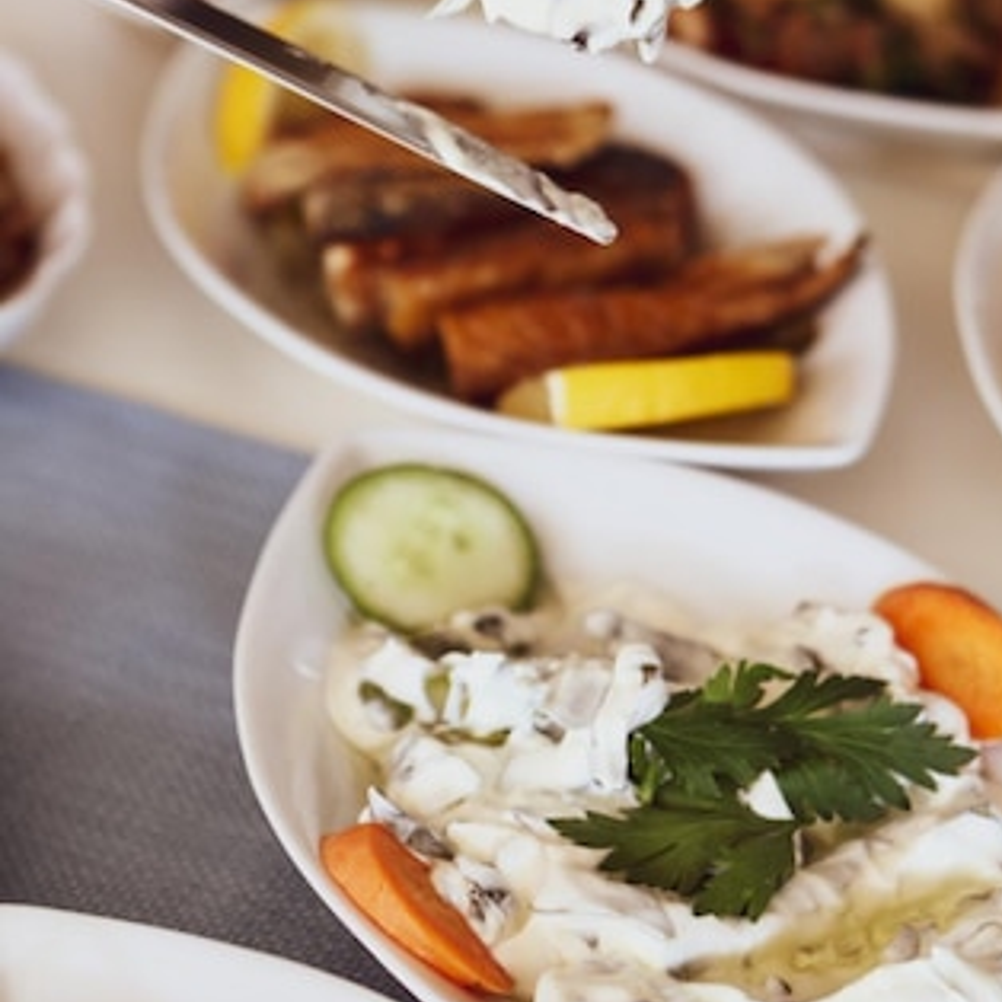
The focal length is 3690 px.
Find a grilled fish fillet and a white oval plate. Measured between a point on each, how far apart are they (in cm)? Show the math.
Grilled fish fillet: pixel (639, 314), depth ≈ 80.4 cm
White oval plate: pixel (655, 119), depth ≈ 87.6 cm
Offset in the image plane ≈ 4.5 cm
Depth offset = 87.6 − 80.4 = 7.2 cm
Total distance = √(offset in the image plane² + depth offset²) = √(4.5² + 7.2²) = 8.5 cm
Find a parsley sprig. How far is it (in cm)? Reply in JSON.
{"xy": [741, 748], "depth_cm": 66.3}
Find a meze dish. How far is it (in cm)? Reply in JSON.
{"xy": [706, 815], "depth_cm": 65.5}
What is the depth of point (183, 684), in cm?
73.5
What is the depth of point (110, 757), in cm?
71.8
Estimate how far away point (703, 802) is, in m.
0.657
